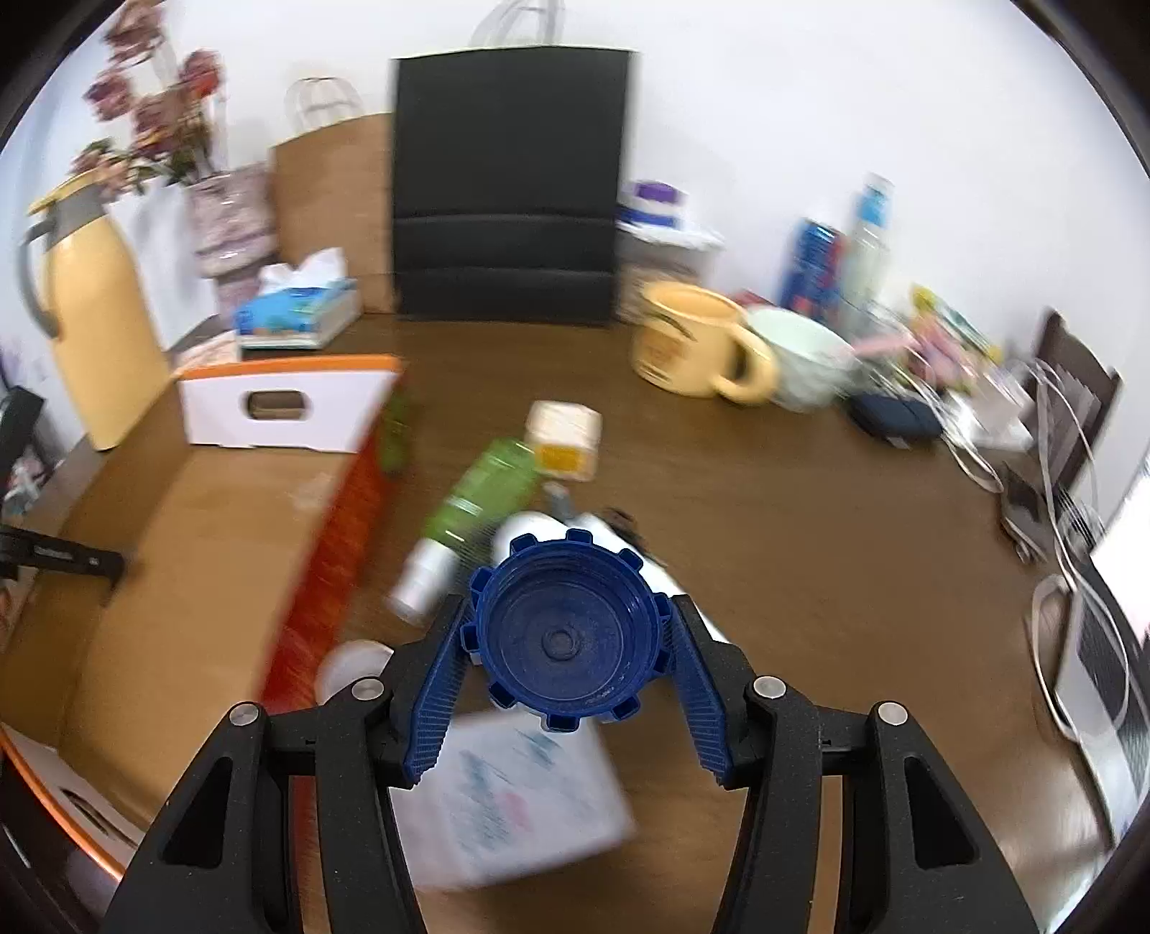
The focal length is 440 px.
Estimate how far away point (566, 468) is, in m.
0.289
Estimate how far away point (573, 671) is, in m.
0.111
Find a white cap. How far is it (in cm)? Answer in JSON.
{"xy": [423, 580], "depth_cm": 20.6}
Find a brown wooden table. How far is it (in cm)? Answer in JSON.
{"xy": [826, 545], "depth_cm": 26.7}
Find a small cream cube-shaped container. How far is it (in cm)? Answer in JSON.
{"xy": [565, 440], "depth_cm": 27.6}
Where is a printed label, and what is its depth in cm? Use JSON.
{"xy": [510, 798], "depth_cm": 12.3}
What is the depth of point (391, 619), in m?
0.212
